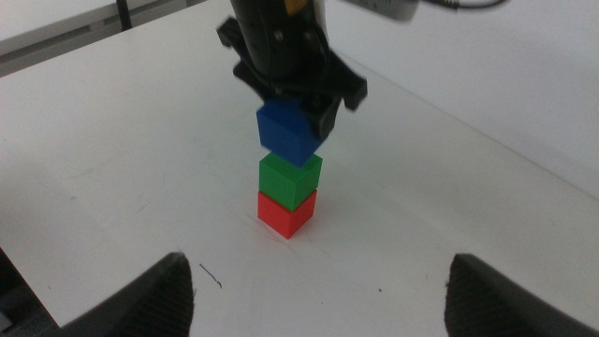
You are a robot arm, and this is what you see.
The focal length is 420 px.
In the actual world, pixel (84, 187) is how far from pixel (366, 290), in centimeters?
36.3 centimetres
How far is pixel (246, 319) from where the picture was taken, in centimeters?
43.4 centimetres
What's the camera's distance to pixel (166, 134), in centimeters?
60.6 centimetres
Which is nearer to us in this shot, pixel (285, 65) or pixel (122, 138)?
pixel (285, 65)
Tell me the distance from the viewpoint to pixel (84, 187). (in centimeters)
52.8 centimetres
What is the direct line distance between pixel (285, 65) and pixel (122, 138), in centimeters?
37.1 centimetres
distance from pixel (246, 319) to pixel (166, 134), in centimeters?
29.9 centimetres
